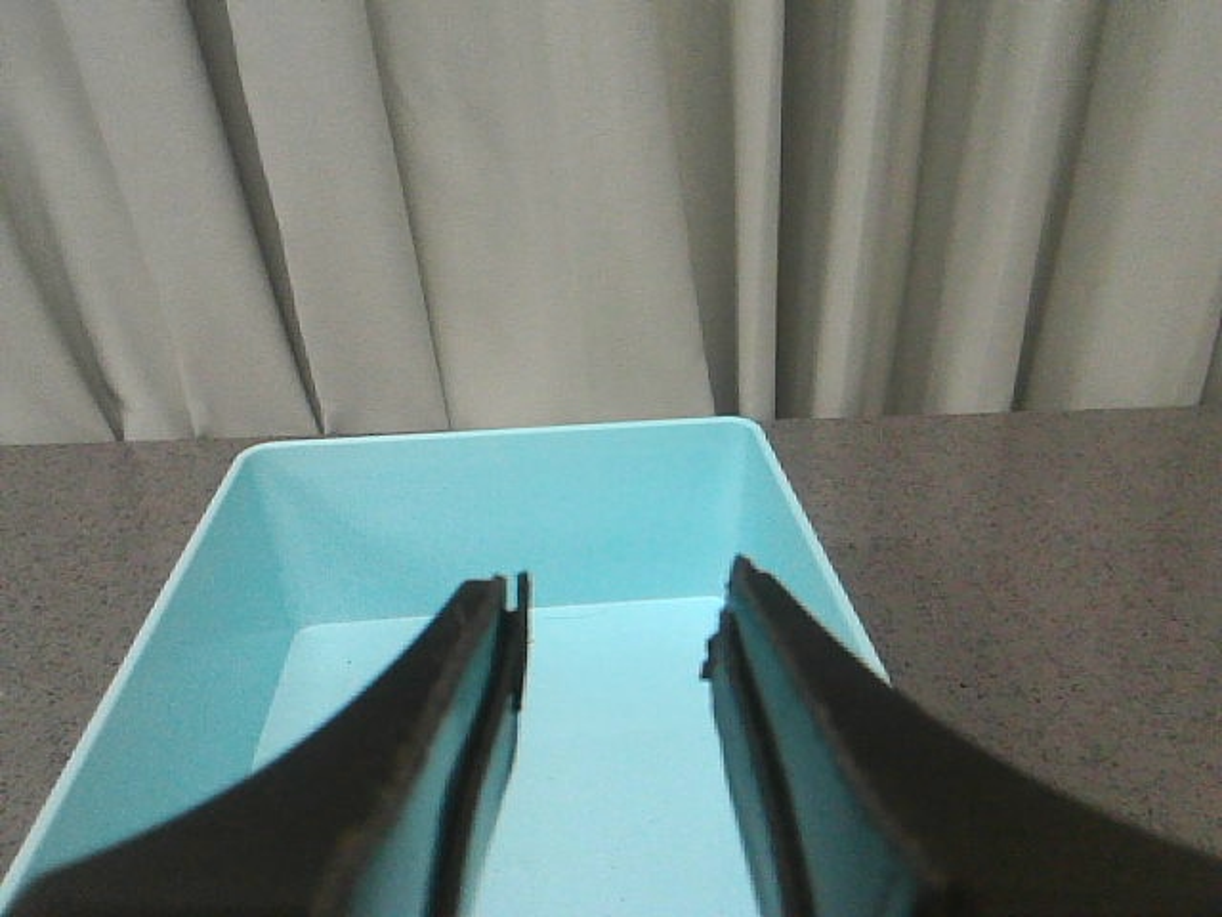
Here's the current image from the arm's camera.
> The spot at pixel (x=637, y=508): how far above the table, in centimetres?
6.1 centimetres
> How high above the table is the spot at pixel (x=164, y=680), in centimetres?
8.3 centimetres
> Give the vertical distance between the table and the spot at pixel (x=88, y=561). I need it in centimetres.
0.0 centimetres
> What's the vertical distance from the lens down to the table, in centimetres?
30.3 centimetres
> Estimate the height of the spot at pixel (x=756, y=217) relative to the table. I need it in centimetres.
15.1 centimetres
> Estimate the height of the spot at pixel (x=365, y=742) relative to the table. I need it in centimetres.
24.4 centimetres
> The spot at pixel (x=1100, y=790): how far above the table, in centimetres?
0.0 centimetres
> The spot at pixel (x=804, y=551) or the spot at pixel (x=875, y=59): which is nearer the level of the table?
The spot at pixel (x=804, y=551)
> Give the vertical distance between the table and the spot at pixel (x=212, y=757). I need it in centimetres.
3.6 centimetres
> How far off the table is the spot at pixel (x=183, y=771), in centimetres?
5.0 centimetres
